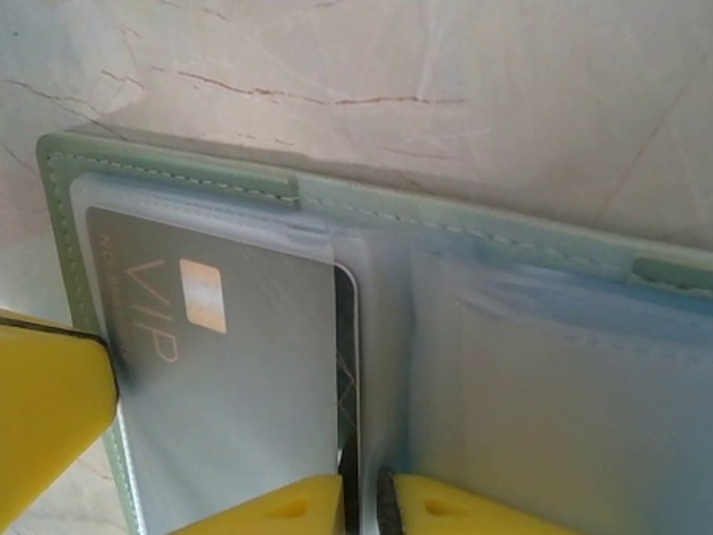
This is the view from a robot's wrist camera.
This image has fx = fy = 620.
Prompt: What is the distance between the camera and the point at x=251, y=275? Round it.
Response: I'd estimate 3 in.

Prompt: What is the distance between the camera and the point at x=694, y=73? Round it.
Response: I'd estimate 2 in.

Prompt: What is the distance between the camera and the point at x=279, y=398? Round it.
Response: I'd estimate 4 in.

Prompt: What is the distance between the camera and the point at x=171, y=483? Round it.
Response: I'd estimate 5 in.

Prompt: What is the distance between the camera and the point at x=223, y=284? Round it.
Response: I'd estimate 3 in.

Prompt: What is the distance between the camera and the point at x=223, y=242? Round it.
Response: I'd estimate 3 in.

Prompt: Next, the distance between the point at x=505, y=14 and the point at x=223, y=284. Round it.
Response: Close to 2 in.

